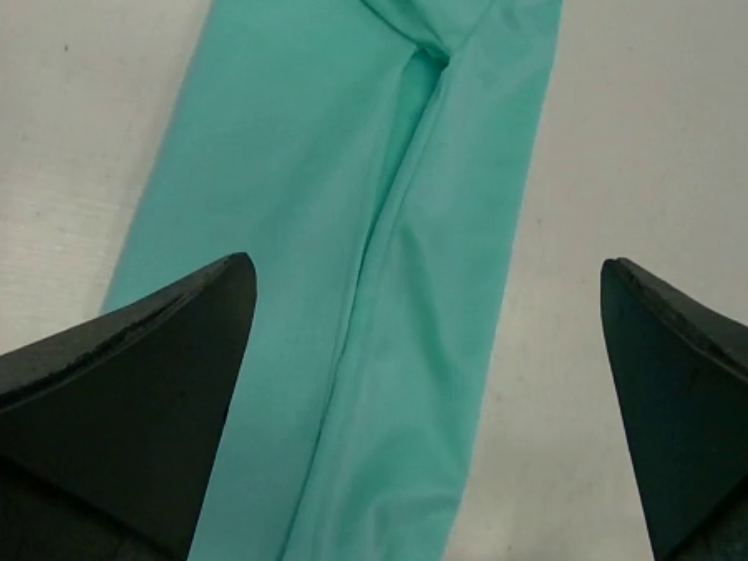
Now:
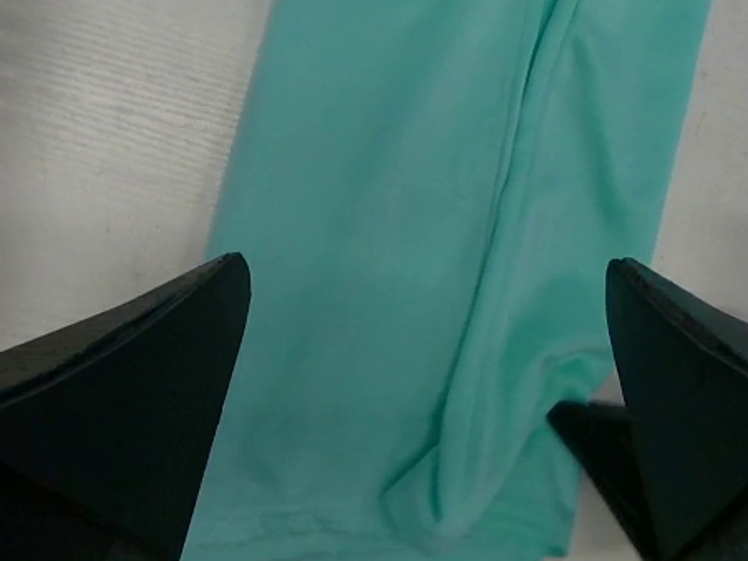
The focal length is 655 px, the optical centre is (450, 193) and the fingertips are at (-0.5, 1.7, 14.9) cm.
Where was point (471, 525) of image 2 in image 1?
out of view
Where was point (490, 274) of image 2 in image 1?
[326, 436]
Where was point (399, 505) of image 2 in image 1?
out of view
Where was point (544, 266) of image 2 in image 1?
[383, 424]
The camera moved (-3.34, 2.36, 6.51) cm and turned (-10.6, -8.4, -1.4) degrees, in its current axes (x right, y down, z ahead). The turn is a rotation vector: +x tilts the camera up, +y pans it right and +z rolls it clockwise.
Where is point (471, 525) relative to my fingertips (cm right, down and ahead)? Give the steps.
Match in image 1: out of view, so can't triangulate
Estimated depth ~ 29.5 cm
Right of the camera ~ 0.9 cm
Down from the camera ~ 15.1 cm
From the fingertips = (right, down, depth) - fingertips = (0.9, 15.1, 29.5) - (-0.5, 1.7, 14.9) = (1.4, 13.4, 14.6) cm
Between the fingers? no
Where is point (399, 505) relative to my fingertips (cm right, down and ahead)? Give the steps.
Match in image 1: out of view, so can't triangulate
Estimated depth ~ 28.4 cm
Right of the camera ~ -2.2 cm
Down from the camera ~ 13.7 cm
From the fingertips = (right, down, depth) - fingertips = (-2.2, 13.7, 28.4) - (-0.5, 1.7, 14.9) = (-1.7, 12.0, 13.5) cm
Between the fingers? no
